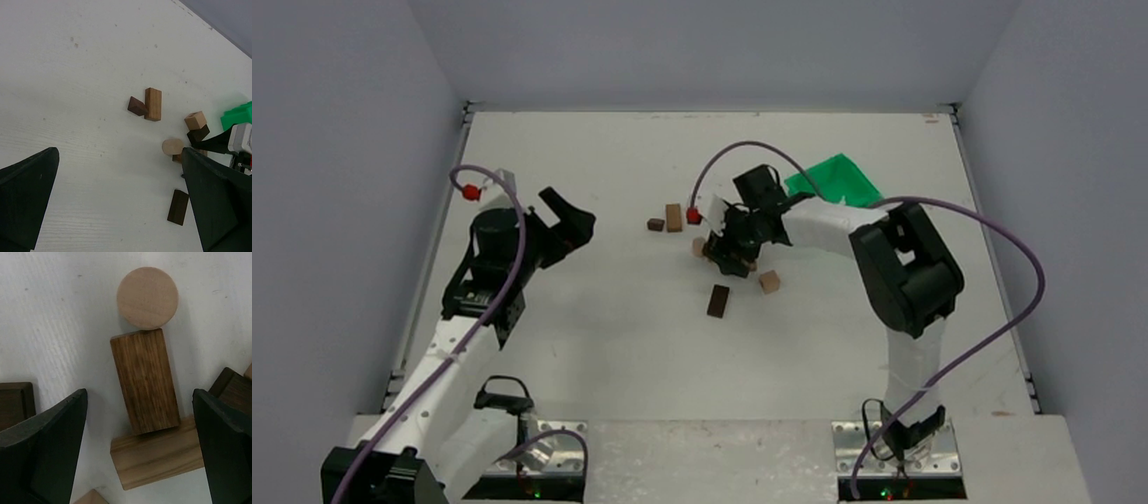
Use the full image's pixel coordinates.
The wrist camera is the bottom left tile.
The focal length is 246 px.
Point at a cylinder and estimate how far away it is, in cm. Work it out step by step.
Pixel: (147, 297)
Edges: (125, 276), (169, 320)
Size in pixels = √((169 - 125)² + (320 - 276)²) = 62 px
True size ≈ 2.9 cm
Distance = focal length × true size / size in pixels = 246 × 2.9 / 62 = 11.5 cm
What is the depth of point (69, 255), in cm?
13.4
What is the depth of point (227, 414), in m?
0.099
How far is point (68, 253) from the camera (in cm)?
13.4
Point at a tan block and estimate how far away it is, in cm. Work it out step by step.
Pixel: (155, 456)
Edges: (151, 433), (165, 478)
Size in pixels = √((165 - 151)² + (478 - 433)²) = 47 px
True size ≈ 3.0 cm
Distance = focal length × true size / size in pixels = 246 × 3.0 / 47 = 15.7 cm
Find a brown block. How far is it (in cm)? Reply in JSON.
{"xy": [145, 381], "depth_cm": 13.5}
